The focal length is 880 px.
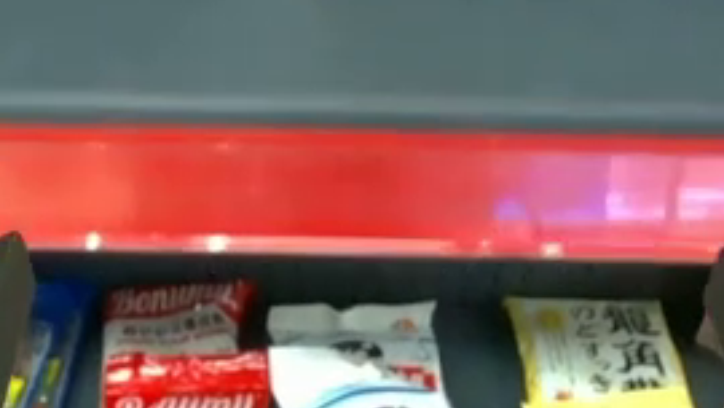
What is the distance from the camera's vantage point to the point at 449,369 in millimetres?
661

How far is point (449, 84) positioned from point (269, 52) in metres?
0.06

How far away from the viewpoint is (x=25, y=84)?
0.28m

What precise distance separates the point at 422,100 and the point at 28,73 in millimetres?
125

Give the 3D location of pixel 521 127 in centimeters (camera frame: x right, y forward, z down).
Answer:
(4.8, 27.3, -2.2)

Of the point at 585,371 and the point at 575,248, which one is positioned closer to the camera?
the point at 575,248

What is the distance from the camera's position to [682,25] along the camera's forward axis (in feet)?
1.03

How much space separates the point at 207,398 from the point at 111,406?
0.224 ft

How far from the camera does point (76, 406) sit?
61.9 cm

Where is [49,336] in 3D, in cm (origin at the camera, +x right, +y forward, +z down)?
(-23.3, 63.8, 9.9)

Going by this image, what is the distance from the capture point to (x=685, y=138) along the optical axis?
0.906ft

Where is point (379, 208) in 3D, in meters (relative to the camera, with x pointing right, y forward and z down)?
(0.005, 0.273, 0.002)

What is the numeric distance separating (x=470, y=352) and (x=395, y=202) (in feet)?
1.38

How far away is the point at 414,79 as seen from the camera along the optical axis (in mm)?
280

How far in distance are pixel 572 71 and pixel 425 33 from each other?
0.165 feet

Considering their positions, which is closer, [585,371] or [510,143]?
[510,143]

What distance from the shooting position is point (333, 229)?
273mm

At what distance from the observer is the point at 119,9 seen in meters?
0.31

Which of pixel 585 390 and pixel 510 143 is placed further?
pixel 585 390

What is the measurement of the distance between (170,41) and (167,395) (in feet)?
1.19

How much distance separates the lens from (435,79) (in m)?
0.28
